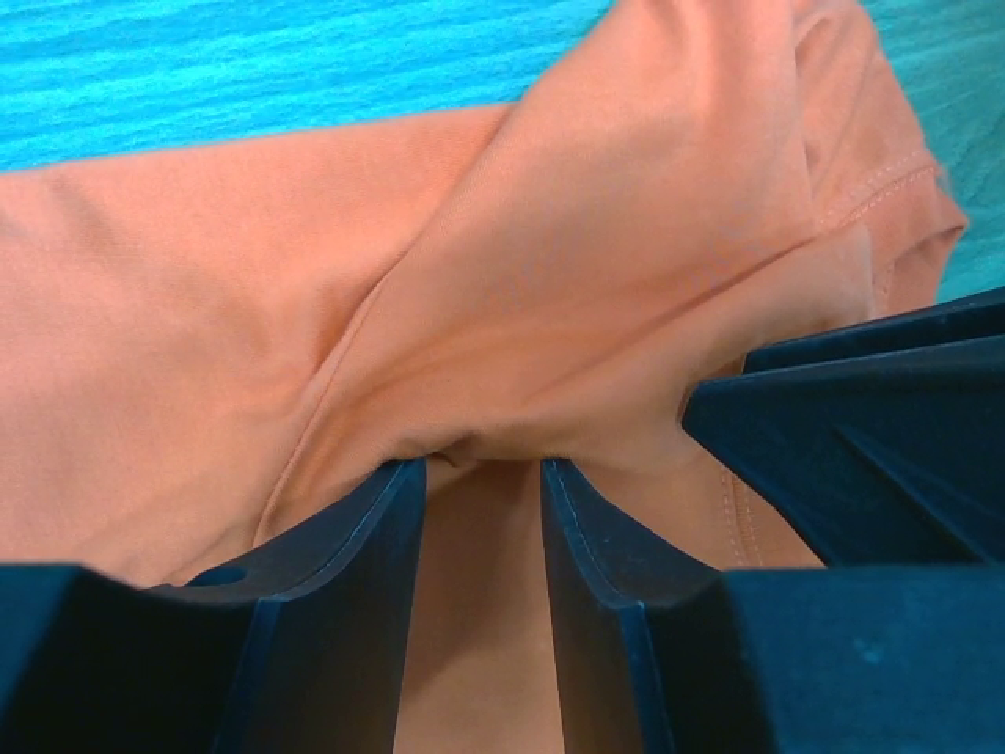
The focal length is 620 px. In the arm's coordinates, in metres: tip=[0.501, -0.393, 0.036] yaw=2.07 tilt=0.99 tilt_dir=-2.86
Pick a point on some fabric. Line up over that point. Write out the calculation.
Fabric: at (487, 291)
Spot straight below the gripper: (479, 461)
Error right in the image ≈ 0.001 m
Error up in the image ≈ 0.042 m
Image right, in the arm's axes = (cos(yaw), sin(yaw)) = (cos(2.07), sin(2.07)) = (-0.479, 0.878)
Image up, in the arm's axes = (-sin(yaw), cos(yaw)) = (-0.878, -0.479)
Move = error right * image right + error up * image up = 0.001 * (-0.479, 0.878) + 0.042 * (-0.878, -0.479) = (-0.037, -0.019) m
Target = tip + move = (0.501, -0.393) + (-0.037, -0.019) = (0.464, -0.412) m
Length of the move = sqrt((-0.037)^2 + (-0.019)^2) = 0.042 m
Lined up already (within 0.02 m)? 0.042 >= 0.02, so no
